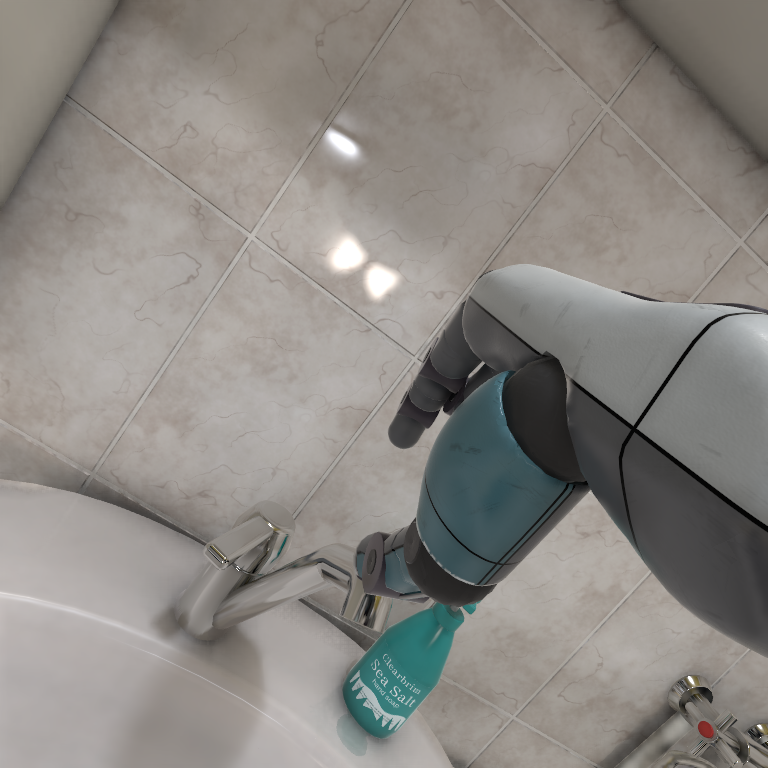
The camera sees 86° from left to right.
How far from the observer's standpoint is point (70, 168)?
1.226 ft

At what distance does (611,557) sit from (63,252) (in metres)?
0.68

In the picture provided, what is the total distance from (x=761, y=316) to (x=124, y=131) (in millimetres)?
473

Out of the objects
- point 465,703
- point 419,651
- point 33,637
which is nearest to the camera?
point 33,637

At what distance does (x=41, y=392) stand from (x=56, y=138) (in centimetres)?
23.7

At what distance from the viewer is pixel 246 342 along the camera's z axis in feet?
1.37

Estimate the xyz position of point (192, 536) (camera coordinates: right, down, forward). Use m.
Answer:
(-0.213, 0.169, 0.460)

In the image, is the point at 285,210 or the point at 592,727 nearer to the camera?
the point at 285,210

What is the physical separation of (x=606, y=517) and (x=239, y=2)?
63.5 centimetres

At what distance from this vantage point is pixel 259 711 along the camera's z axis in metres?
0.35

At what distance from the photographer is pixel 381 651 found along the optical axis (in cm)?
39.2

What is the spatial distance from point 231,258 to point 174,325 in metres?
0.09

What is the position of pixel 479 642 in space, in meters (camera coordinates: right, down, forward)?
(0.119, 0.323, 0.517)

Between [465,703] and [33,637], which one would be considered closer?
[33,637]

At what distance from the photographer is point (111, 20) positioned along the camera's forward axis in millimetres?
352

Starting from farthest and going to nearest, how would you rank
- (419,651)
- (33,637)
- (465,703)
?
1. (465,703)
2. (419,651)
3. (33,637)

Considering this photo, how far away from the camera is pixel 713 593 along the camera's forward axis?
0.206 ft

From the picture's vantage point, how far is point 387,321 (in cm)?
42.2

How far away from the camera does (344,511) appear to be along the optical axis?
1.527 ft

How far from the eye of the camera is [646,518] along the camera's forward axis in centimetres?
7.1

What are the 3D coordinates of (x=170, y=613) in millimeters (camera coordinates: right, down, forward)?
(-187, 201, 363)

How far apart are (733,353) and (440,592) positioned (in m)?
0.09

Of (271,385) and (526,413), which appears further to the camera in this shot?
(271,385)
